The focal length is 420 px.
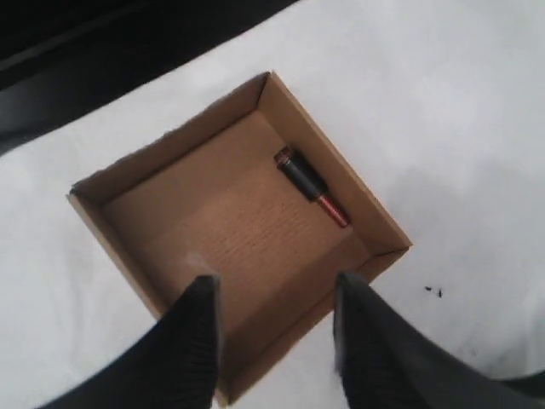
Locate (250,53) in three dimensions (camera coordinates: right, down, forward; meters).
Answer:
(-0.017, -0.104, 0.329)

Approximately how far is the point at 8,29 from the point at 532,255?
0.433 m

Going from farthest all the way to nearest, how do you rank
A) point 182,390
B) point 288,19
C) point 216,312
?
1. point 288,19
2. point 216,312
3. point 182,390

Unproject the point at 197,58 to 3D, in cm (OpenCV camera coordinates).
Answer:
(-5.7, -9.7, 32.0)

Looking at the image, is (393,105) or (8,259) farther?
(393,105)

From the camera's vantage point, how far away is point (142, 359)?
7.6 cm

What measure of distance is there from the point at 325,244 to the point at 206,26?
193 millimetres

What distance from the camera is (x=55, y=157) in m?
0.293

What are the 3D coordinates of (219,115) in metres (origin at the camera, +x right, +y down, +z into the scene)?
(-0.036, -0.048, 0.282)

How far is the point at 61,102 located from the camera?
0.302m

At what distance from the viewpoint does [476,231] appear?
330mm

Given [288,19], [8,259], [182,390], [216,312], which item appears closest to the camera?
[182,390]

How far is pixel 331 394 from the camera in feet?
0.934

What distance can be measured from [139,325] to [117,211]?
3.00 inches

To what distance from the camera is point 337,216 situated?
29.9 centimetres

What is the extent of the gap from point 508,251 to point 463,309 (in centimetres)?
6.1

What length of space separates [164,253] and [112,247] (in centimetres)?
5.6

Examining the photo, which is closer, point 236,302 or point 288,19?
point 236,302

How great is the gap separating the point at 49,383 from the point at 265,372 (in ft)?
0.441

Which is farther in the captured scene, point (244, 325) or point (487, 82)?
point (487, 82)

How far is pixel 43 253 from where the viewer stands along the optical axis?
27.7 centimetres

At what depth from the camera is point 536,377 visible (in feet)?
0.919

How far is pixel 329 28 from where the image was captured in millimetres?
347
